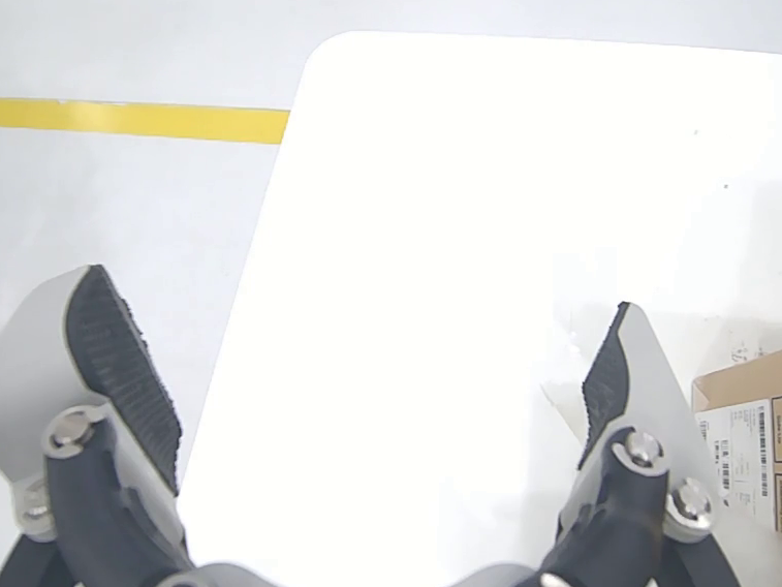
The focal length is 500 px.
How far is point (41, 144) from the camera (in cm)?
133.7
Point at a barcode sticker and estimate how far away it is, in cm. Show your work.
Pixel: (733, 435)
Opposite edges: (734, 405), (738, 510)
Span in pixels = √((738 − 734)² + (510 − 405)²) = 105 px
Actual span ≈ 5.9 cm
Distance from the camera = focal length × actual span ÷ span in pixels = 500 × 5.9 ÷ 105 = 28.1 cm
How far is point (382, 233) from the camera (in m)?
0.433
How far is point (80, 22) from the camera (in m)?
1.468
